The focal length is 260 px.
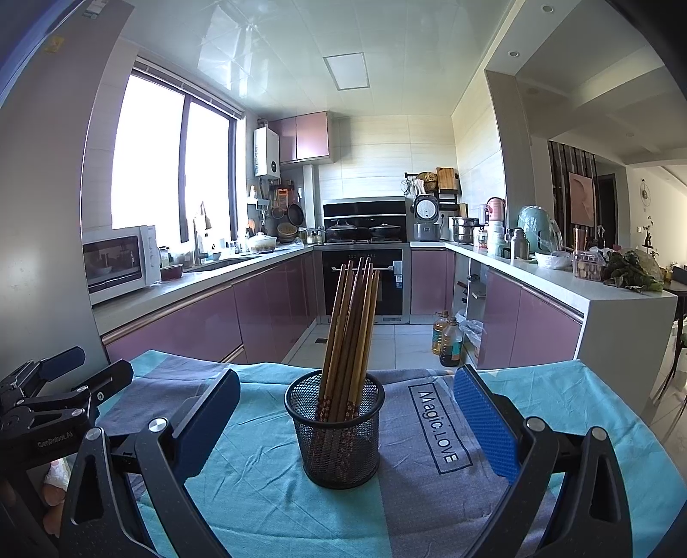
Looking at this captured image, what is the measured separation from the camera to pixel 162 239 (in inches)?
55.33

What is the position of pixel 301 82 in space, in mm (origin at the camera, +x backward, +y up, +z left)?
(-1661, 1827, 369)

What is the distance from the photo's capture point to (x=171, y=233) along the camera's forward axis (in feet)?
4.90

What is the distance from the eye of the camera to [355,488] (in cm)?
20.9

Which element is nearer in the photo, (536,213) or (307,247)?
(536,213)

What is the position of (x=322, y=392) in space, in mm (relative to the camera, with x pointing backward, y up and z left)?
(-246, -93, 22)

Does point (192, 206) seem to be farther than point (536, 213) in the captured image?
Yes

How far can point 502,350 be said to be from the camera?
107.3 cm

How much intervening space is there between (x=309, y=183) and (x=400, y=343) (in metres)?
1.97

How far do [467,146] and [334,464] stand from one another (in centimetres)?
275.8

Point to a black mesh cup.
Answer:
(339, 434)

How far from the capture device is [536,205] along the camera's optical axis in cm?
143.1

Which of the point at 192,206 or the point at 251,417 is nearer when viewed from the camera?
the point at 251,417

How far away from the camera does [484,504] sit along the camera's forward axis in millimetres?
162

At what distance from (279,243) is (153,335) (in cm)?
216.1

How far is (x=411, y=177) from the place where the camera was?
8.548 ft

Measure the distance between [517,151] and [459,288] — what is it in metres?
1.18

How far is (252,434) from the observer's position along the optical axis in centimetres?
28.6
